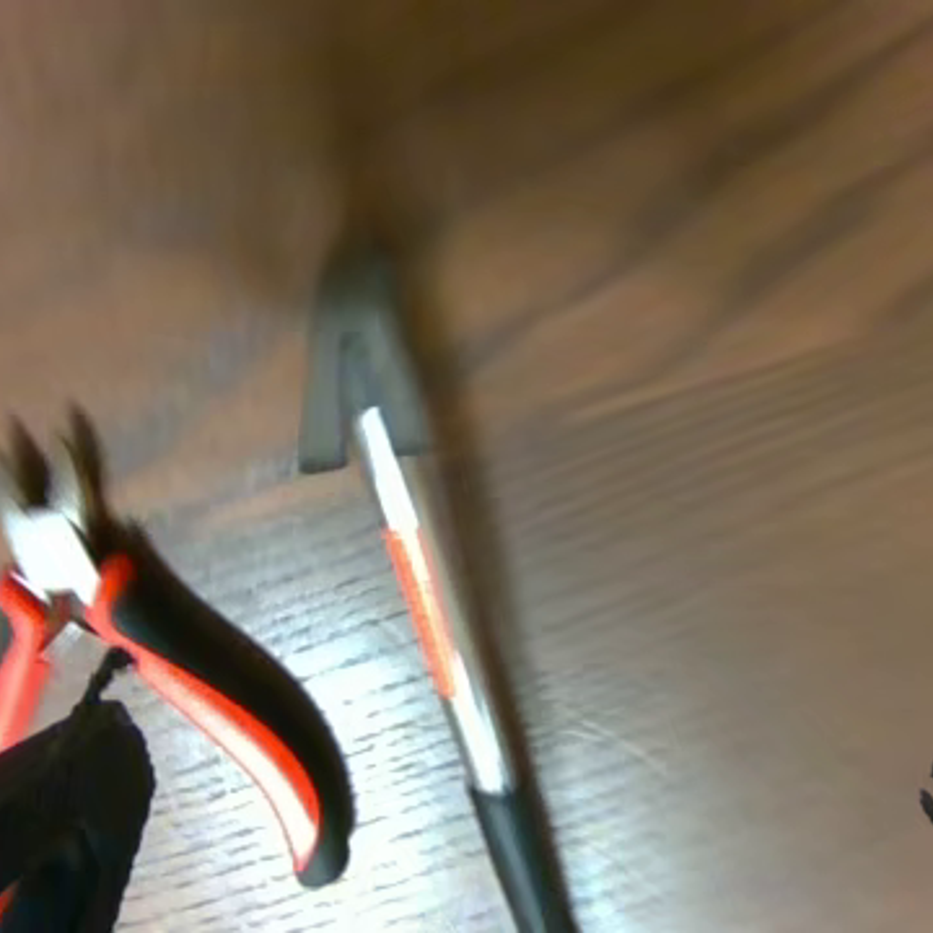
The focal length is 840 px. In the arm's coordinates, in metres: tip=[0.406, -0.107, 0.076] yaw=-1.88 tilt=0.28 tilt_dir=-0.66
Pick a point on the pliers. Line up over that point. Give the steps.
Pliers: at (89, 579)
Going straight down, the gripper lands at: (498, 567)
Error right in the image ≈ -0.078 m
Error up in the image ≈ 0.001 m
Image right, in the arm's axes = (cos(yaw), sin(yaw)) = (cos(-1.88), sin(-1.88)) = (-0.304, -0.953)
Image up, in the arm's axes = (-sin(yaw), cos(yaw)) = (0.953, -0.304)
Move = error right × image right + error up × image up = -0.078 × (-0.304, -0.953) + 0.001 × (0.953, -0.304) = (0.025, 0.074) m
New position = tip + move = (0.406, -0.107) + (0.025, 0.074) = (0.431, -0.033) m
Distance to move = √(0.025² + 0.074²) = 0.078 m
Lined up before the move (within 0.02 m)? 0.078 ≥ 0.02, so no
